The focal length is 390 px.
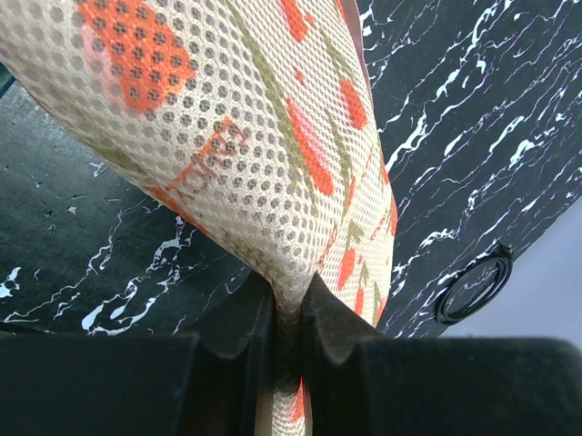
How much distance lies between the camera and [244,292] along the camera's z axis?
108mm

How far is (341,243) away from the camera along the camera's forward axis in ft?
0.57

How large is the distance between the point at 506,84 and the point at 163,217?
34.8cm

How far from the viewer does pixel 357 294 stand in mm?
213

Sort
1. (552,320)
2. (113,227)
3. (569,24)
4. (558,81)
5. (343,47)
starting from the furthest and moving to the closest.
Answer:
(552,320)
(558,81)
(569,24)
(113,227)
(343,47)

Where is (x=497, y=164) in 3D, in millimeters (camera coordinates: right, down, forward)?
(242, -62, 457)

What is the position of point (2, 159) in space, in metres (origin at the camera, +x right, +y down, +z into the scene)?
(-0.159, -0.032, 0.216)

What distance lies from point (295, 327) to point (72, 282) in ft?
0.75

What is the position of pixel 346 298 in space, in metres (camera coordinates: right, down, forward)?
(0.028, 0.040, 0.197)

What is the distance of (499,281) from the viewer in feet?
2.09

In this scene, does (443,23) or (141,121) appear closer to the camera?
(141,121)

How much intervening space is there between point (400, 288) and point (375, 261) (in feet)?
0.98

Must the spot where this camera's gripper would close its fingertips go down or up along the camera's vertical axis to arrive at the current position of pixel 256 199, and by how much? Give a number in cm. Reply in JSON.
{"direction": "up", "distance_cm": 2.4}

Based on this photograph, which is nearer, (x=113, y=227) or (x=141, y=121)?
(x=141, y=121)

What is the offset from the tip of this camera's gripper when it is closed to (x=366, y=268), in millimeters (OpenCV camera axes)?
(43, 8, 66)

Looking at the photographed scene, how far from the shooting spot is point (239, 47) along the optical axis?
0.10 metres

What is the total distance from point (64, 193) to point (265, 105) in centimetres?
19.3

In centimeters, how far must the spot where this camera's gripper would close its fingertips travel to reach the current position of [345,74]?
8.6

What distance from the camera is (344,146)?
6.44 inches

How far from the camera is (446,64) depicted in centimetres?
33.4

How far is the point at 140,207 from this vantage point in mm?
271

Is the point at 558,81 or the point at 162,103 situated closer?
the point at 162,103

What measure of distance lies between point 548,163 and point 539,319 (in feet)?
0.88

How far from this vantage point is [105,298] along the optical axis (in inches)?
11.68

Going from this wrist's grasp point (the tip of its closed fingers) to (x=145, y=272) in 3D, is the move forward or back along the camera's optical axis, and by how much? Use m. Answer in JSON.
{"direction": "forward", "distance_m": 0.153}

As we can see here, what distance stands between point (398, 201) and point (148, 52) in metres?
0.35

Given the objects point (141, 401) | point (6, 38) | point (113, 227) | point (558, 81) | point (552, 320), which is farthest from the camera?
point (552, 320)
